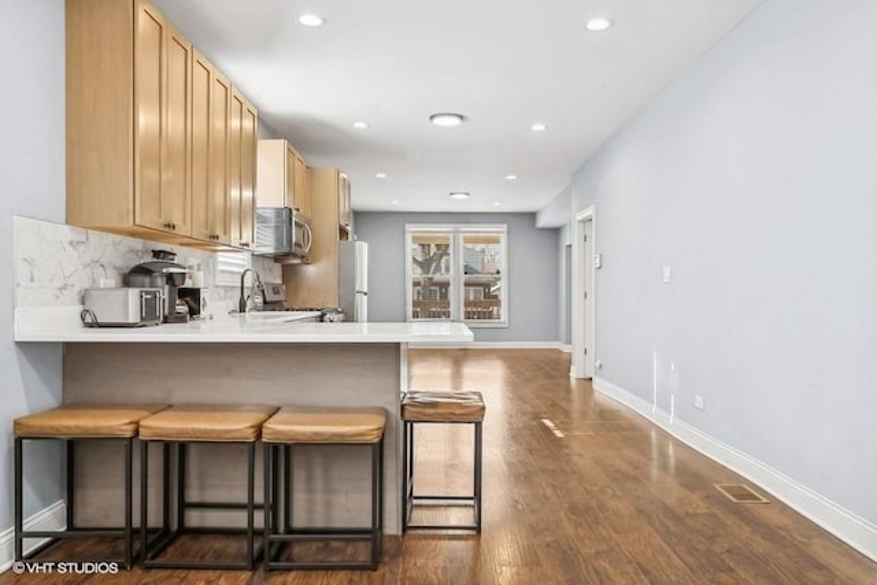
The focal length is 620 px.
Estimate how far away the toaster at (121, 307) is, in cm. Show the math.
Edges: (82, 307), (163, 307)
Physical span ≈ 36.4 cm
Apparent span = 163 − 82 = 81 px
Depth = focal length × physical span / apparent span = 620 × 36.4 / 81 = 278.6 cm
